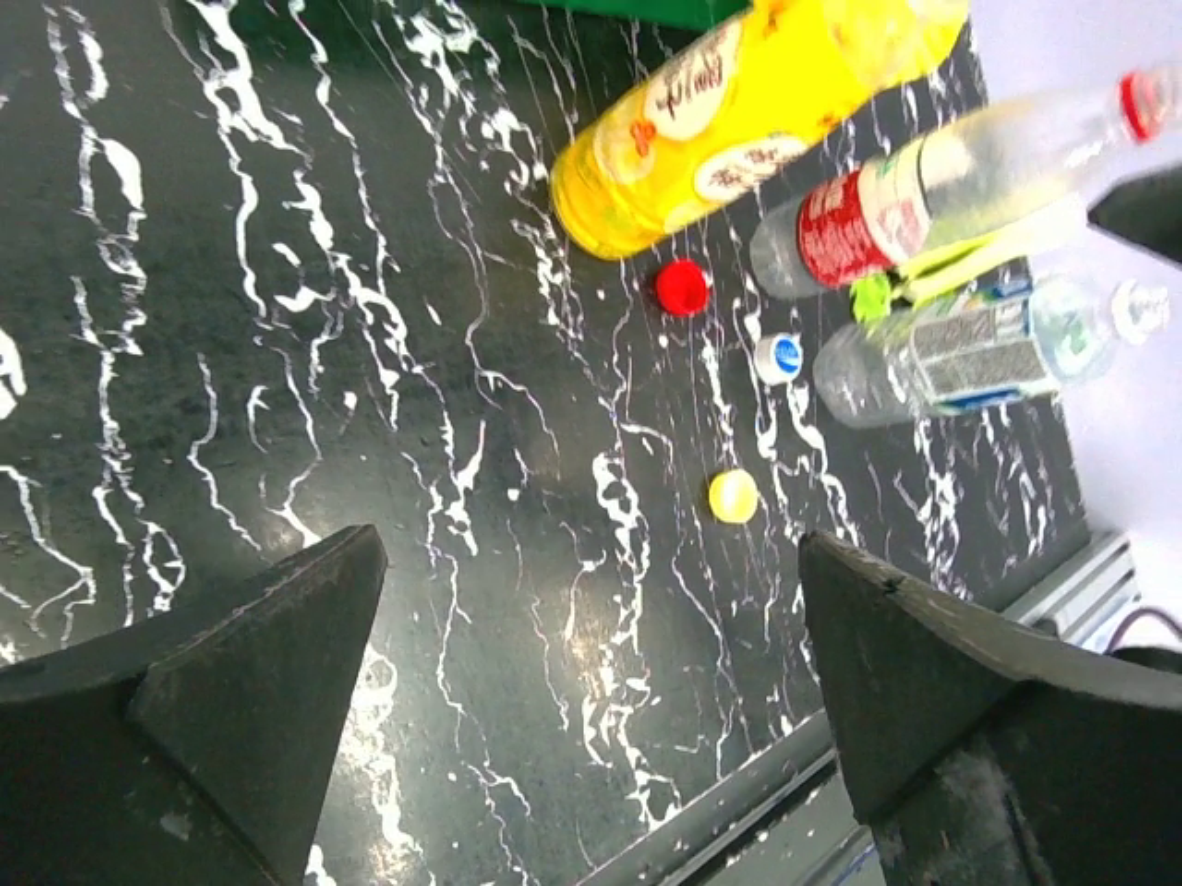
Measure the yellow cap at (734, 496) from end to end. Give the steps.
Real size ≈ 3.2 cm
Edges: (734, 469), (734, 523)
Apparent size = 523 - 469 = 54 px
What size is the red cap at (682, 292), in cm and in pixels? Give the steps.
Real size ≈ 3.2 cm
Edges: (682, 261), (682, 314)
Apparent size = 314 - 261 = 53 px
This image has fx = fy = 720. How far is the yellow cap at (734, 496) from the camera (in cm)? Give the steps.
Distance = focal length * real size / apparent size = 720 * 3.2 / 54 = 42.7 cm
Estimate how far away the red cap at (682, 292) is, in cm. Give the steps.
Distance = focal length * real size / apparent size = 720 * 3.2 / 53 = 43.5 cm
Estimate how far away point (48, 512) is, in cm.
25.3
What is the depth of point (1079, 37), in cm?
69.5
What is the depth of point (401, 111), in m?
0.348
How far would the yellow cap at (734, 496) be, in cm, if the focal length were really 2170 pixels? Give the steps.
Distance = focal length * real size / apparent size = 2170 * 3.2 / 54 = 128.6 cm
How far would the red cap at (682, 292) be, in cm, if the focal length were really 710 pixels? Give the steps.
Distance = focal length * real size / apparent size = 710 * 3.2 / 53 = 42.9 cm
